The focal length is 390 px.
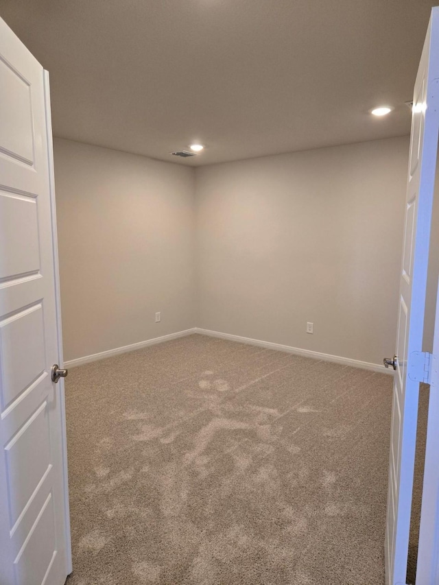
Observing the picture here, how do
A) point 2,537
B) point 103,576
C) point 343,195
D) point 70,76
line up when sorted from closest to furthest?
point 2,537 < point 103,576 < point 70,76 < point 343,195

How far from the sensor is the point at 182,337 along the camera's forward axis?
567 cm

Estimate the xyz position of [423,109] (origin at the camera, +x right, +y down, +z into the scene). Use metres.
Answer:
(0.60, -0.54, 1.15)

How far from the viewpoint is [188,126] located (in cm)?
351

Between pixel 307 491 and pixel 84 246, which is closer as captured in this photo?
pixel 307 491

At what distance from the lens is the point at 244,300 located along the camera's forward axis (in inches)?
210

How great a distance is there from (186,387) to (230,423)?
84 centimetres

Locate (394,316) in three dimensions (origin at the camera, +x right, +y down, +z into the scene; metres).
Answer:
(1.83, 0.25, 4.10)

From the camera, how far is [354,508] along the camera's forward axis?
2.10 metres

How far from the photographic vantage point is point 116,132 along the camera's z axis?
12.3 ft

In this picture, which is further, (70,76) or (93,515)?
(70,76)

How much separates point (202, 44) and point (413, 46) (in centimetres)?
111

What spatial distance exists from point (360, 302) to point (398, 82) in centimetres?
236

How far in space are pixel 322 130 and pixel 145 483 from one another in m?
3.29

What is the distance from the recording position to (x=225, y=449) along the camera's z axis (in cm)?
266

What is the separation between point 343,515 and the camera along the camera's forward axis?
6.70 ft

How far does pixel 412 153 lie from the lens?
1.53 m

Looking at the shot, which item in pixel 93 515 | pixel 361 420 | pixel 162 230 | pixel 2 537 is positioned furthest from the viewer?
pixel 162 230

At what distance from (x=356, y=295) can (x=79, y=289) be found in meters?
3.08

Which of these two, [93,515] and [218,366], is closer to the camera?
[93,515]

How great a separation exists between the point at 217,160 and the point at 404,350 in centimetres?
433

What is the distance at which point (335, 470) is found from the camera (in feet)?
8.01

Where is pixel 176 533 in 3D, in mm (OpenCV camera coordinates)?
(-210, 1177, 1915)
